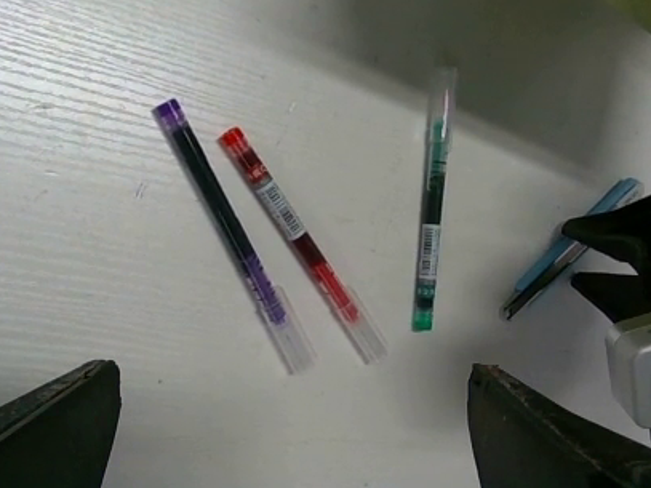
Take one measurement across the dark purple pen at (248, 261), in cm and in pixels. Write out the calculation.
Physical size ≈ 14.2 cm
Edge pixels: (164, 102), (304, 366)
Apparent size = sqrt((304 - 164)^2 + (366 - 102)^2) = 299 px
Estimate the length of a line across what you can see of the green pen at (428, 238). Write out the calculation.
Physical size ≈ 14.3 cm
Edge pixels: (419, 331), (445, 68)
Apparent size = sqrt((445 - 419)^2 + (331 - 68)^2) = 264 px
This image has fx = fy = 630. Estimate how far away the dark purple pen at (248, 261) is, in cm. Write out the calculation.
Distance = focal length * physical size / apparent size = 630 * 14.2 / 299 = 29.9 cm
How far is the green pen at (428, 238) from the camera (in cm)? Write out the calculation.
Distance = focal length * physical size / apparent size = 630 * 14.3 / 264 = 34.1 cm
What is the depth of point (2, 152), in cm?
24.0
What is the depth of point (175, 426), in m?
0.291
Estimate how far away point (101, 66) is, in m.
0.254
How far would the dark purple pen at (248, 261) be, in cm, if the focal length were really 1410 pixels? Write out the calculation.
Distance = focal length * physical size / apparent size = 1410 * 14.2 / 299 = 67.0 cm
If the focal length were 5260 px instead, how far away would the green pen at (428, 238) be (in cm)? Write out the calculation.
Distance = focal length * physical size / apparent size = 5260 * 14.3 / 264 = 284.9 cm
